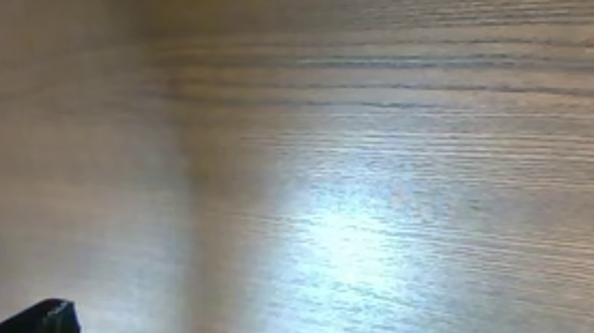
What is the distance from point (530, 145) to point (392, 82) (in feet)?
0.225

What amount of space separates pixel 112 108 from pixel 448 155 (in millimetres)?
241

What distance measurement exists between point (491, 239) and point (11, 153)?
16.02 inches

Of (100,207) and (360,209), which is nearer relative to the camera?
(360,209)

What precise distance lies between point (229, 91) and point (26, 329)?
30.0cm

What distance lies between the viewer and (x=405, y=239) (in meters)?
0.346

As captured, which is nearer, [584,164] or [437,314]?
[584,164]

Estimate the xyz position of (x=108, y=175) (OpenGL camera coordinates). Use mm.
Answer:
(-124, -4, -499)

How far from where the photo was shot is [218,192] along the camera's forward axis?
0.429 m

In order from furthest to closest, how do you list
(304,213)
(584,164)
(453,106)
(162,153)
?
(162,153) > (304,213) > (453,106) > (584,164)

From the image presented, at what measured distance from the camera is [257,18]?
1.143ft

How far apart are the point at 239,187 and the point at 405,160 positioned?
12.1 centimetres

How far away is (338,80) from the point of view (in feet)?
1.087

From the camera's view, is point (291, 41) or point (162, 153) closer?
point (291, 41)

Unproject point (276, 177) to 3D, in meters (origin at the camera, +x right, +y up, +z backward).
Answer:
(-0.009, -0.005, -0.390)

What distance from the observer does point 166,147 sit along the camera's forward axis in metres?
0.444

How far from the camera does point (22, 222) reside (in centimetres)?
61.3

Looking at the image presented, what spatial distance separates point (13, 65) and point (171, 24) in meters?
0.181

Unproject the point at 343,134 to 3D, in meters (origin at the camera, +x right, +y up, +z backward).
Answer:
(0.024, 0.016, -0.344)

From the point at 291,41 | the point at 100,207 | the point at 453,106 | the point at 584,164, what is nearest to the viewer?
the point at 584,164

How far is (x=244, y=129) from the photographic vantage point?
0.391m

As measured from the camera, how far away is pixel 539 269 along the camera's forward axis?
30.2 centimetres

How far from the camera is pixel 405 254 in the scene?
351 millimetres
